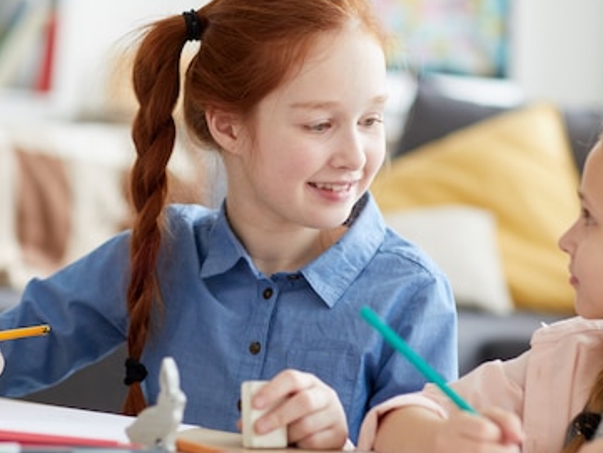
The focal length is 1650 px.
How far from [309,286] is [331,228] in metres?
0.06

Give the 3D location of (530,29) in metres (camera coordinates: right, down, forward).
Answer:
(0.69, -0.60, 4.99)

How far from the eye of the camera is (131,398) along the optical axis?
156 centimetres

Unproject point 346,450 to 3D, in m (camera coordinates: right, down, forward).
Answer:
(0.03, 0.16, 1.17)

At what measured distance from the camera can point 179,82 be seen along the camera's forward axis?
1.67 meters

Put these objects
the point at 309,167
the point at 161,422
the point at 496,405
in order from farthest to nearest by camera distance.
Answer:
the point at 309,167, the point at 496,405, the point at 161,422

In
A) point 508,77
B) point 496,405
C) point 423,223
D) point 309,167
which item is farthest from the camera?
point 508,77

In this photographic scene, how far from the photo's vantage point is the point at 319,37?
153cm

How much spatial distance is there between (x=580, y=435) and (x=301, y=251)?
454 millimetres

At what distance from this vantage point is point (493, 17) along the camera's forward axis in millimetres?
4902

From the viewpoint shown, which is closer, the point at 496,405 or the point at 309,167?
the point at 496,405

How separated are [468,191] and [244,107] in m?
1.78

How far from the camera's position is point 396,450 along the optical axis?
1.11 m

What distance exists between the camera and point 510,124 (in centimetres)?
342

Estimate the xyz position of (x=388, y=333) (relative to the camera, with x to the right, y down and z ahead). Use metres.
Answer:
(0.05, 0.07, 1.01)

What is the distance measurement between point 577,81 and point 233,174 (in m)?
3.57

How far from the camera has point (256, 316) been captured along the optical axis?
1575 millimetres

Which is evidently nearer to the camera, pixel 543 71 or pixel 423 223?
pixel 423 223

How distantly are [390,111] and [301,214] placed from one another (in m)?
3.14

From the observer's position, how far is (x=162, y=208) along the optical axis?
1615 millimetres

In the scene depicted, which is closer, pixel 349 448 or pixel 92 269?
pixel 349 448

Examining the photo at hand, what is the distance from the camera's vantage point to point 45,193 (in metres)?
3.27

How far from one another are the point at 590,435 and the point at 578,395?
0.04 metres
